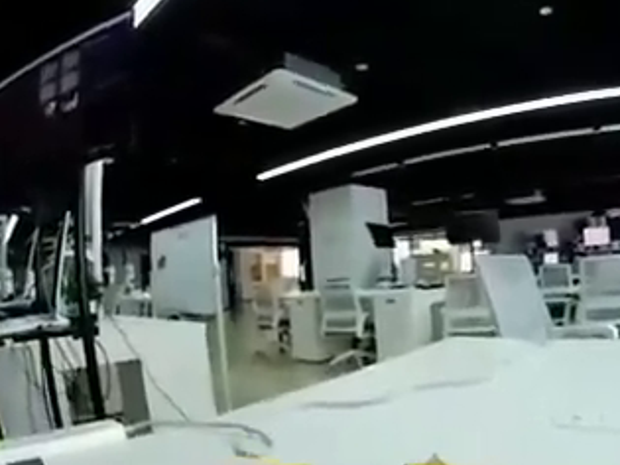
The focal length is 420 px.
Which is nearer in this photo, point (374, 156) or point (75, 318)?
point (75, 318)

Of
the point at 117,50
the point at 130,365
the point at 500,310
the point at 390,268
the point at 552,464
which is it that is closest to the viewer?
the point at 552,464

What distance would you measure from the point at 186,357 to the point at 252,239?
10.143ft

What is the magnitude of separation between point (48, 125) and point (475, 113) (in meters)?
3.818

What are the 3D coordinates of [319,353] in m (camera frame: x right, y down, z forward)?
(0.092, 1.273, 4.256)

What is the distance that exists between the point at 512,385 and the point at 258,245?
454.4 cm

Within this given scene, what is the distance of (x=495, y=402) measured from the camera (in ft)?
1.781

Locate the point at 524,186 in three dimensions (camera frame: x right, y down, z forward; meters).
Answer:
(2.675, -0.644, 4.733)

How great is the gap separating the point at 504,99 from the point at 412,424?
3985 mm

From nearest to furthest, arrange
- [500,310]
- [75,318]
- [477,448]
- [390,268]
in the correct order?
[477,448], [75,318], [500,310], [390,268]

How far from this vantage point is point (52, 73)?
905 mm

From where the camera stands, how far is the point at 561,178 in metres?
4.566

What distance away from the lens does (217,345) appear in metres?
2.387

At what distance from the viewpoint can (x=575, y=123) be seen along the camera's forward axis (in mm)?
4035

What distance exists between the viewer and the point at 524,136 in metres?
4.302

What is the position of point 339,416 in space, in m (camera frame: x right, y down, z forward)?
(0.040, 0.270, 0.568)

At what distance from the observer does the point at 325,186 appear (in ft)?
16.844

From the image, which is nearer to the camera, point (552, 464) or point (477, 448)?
point (552, 464)

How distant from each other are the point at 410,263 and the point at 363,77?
2.210 m

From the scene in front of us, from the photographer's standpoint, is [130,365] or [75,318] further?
[130,365]

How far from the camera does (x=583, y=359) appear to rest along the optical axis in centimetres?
70.2

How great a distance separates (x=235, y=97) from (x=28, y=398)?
273.1 cm

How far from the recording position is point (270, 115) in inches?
147.84
